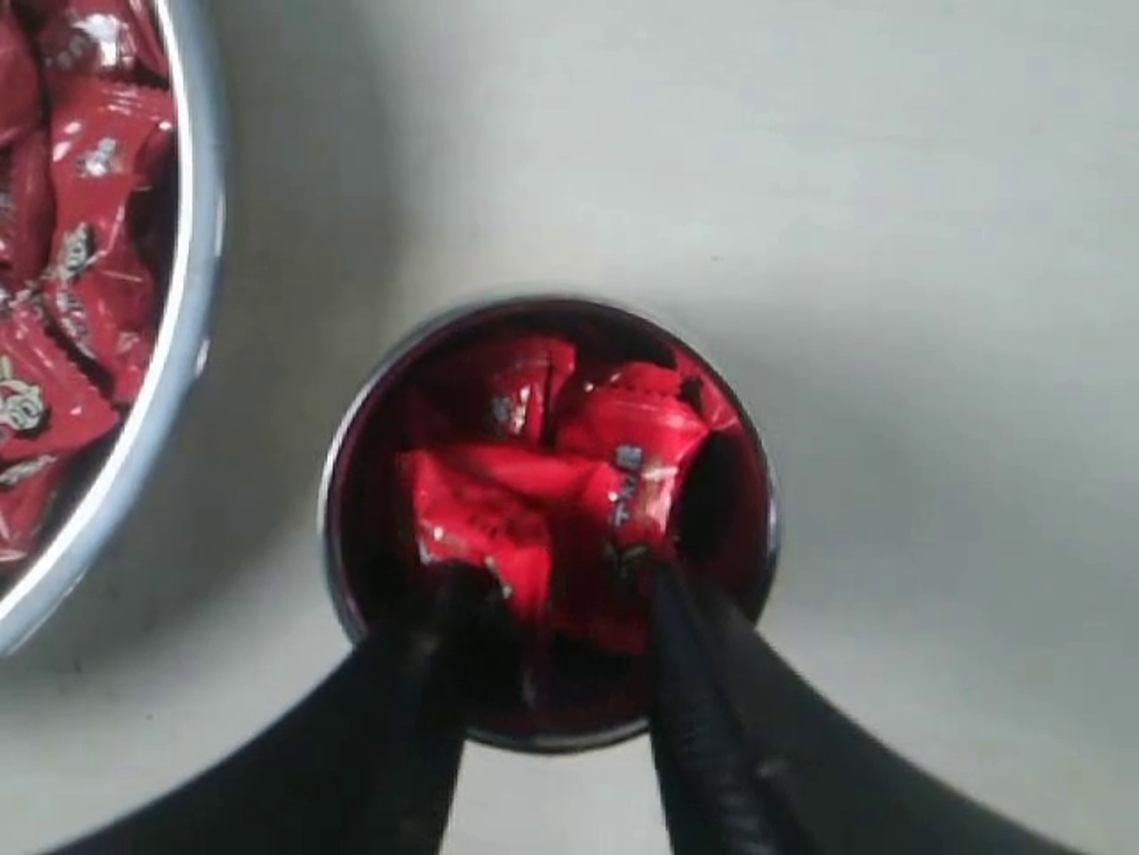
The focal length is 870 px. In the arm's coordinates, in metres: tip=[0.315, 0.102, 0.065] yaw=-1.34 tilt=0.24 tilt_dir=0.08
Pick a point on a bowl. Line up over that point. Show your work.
Bowl: at (77, 538)
Going straight down, the gripper lands at: (559, 600)
Offset right in the picture ~ -0.085 m
Offset up in the picture ~ -0.002 m
Picture right, in the arm's axes = (cos(yaw), sin(yaw)) = (cos(-1.34), sin(-1.34)) = (0.229, -0.973)
Picture up, in the arm's axes = (-sin(yaw), cos(yaw)) = (0.973, 0.229)
Move = offset right * picture right + offset up * picture up = -0.085 * (0.229, -0.973) + (-0.002) * (0.973, 0.229) = (-0.021, 0.082) m
Target = tip + move = (0.315, 0.102) + (-0.021, 0.082) = (0.294, 0.184) m
Length of the move = sqrt((-0.021)**2 + 0.082**2) = 0.085 m
Lined up before moving (within 0.02 m)? 0.085 >= 0.02, so no
